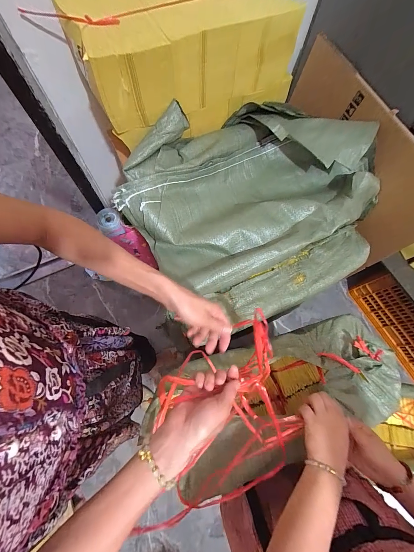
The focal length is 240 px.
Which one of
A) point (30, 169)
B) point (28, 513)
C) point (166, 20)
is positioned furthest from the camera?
point (30, 169)

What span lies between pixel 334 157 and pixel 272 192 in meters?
0.178

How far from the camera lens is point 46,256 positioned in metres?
1.463

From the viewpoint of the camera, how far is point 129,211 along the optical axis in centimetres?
59.7

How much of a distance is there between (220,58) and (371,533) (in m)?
0.904

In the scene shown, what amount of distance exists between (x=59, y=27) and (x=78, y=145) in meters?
0.311

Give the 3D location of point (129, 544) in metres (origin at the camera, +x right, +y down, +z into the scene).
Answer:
(-0.330, 1.135, 1.036)

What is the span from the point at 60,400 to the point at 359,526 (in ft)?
1.703

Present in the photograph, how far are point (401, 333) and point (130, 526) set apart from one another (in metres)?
1.438

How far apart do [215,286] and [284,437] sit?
320 mm

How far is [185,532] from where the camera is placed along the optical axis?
3.547ft

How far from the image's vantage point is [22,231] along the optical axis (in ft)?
1.113

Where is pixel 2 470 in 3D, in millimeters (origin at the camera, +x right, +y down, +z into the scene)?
(-165, 157, 197)

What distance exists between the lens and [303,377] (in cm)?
56.2

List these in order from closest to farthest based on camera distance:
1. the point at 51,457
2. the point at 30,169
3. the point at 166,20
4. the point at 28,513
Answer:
the point at 28,513 < the point at 51,457 < the point at 166,20 < the point at 30,169

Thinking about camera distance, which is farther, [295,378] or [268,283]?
[268,283]

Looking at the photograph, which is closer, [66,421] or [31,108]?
[66,421]

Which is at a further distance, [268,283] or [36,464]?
[268,283]

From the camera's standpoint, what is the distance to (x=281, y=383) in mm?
569

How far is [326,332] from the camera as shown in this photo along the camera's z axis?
23.60 inches

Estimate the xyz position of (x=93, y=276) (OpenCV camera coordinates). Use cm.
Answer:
(-66.1, -0.1, 140.6)

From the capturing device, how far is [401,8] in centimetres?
64.0

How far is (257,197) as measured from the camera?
2.324 ft
